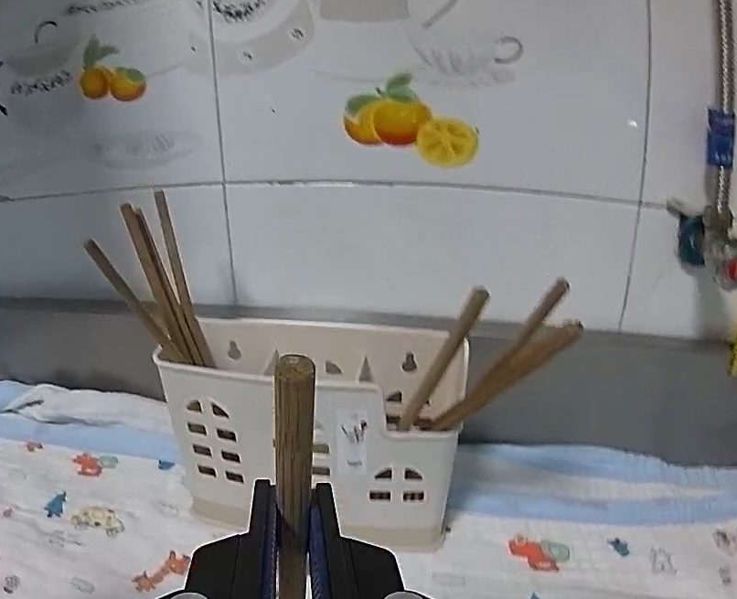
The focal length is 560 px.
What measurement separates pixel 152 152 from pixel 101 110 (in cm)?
6.2

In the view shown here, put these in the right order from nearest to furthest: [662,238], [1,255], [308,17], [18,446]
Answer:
[308,17], [662,238], [18,446], [1,255]

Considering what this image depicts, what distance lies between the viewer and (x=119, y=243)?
0.473m

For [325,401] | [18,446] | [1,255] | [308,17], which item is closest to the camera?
[325,401]

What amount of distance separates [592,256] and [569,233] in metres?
0.028

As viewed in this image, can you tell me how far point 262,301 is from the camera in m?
0.478

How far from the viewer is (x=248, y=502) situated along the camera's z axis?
1.221ft

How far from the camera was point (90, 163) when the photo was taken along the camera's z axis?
444 millimetres

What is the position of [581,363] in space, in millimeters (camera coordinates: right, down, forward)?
(174, 48, 433)

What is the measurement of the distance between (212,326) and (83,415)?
207mm

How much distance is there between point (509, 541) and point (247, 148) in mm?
360

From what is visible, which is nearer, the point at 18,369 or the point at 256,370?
the point at 256,370

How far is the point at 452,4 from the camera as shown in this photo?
1.193 feet

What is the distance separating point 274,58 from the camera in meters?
0.394

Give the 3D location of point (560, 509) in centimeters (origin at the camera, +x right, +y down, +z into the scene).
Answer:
(15.7, 16.1, 40.6)

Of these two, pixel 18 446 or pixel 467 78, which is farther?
pixel 18 446

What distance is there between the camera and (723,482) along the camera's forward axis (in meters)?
0.424

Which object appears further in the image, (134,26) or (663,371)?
(663,371)

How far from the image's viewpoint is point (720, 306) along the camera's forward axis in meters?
0.419

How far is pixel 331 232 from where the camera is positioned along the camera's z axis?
0.446 meters

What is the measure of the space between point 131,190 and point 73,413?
0.729 ft

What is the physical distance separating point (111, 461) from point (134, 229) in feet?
0.737

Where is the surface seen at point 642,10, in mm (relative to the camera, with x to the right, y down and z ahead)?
(209, -215, 342)
